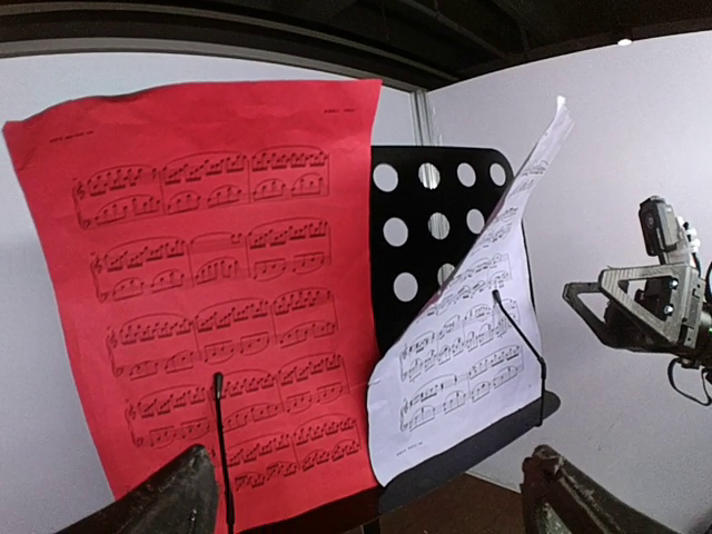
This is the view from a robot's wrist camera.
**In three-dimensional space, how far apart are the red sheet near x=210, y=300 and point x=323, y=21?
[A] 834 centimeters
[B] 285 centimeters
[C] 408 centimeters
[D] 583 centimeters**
B

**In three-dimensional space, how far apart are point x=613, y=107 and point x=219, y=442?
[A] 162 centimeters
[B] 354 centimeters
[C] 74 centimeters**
C

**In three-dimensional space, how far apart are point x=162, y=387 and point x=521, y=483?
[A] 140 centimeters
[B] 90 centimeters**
B

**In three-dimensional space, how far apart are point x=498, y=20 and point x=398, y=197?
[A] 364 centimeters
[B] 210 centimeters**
A

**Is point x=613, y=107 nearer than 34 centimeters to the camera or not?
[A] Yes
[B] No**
B

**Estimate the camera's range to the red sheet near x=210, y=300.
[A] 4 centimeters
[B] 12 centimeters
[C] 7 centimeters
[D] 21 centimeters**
D

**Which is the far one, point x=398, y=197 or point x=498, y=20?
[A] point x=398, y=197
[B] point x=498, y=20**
B

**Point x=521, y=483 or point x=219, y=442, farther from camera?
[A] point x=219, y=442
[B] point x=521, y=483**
B

